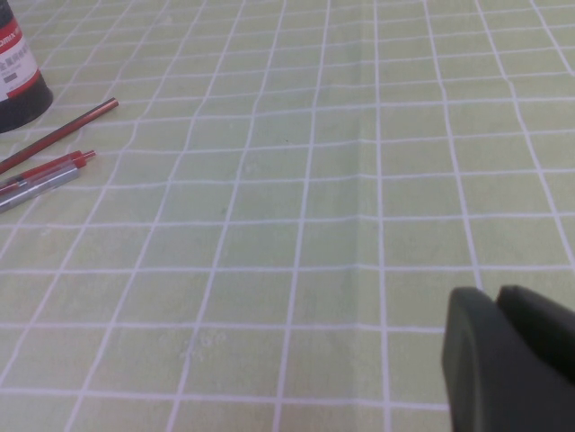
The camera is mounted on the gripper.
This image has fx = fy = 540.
Pixel column 176, row 325 is how far from the camera? (Unit: millimetres) Just the number.
=> 284
What's the camera's distance to pixel column 22, row 56? (Unit: millimetres) Just the number.
=> 452
Kindly provide the distance between pixel column 243, row 137 and pixel column 18, row 216. (Unit: millimetres) Just the number.
=> 165
Identify the one closer to the camera: pixel column 243, row 137 or pixel column 493, row 236.
=> pixel column 493, row 236
Find the depth of pixel column 92, row 327. (Unit: millimetres) Just the number.
=> 292
Camera-wise, pixel column 18, row 216 or pixel column 78, row 134, which is closer?
=> pixel column 18, row 216
How long would a straight line from pixel column 78, row 134 to pixel column 22, row 56 be? (Unit: millimetres) Just the number.
=> 84
